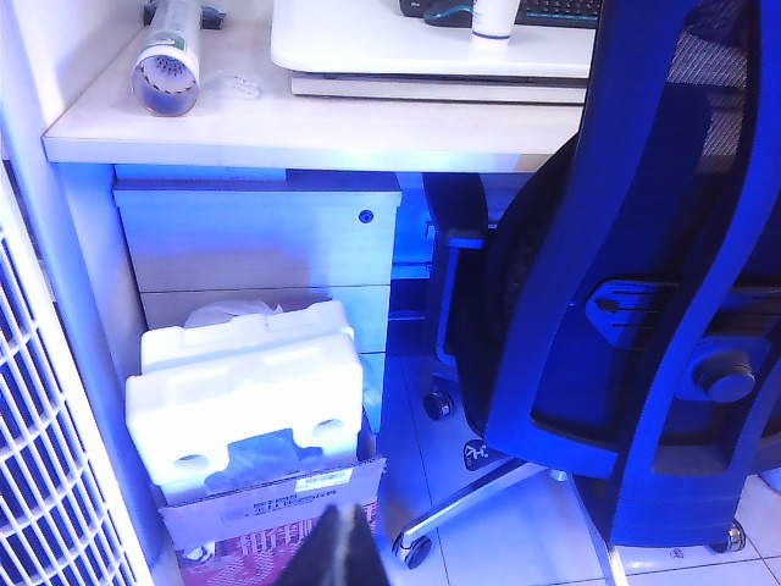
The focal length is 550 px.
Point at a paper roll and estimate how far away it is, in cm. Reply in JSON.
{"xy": [172, 55], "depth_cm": 57.7}
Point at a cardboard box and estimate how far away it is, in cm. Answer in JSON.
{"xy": [262, 514], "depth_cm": 77.8}
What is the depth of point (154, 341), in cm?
67.0
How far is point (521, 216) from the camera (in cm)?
59.6
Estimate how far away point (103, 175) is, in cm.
70.0
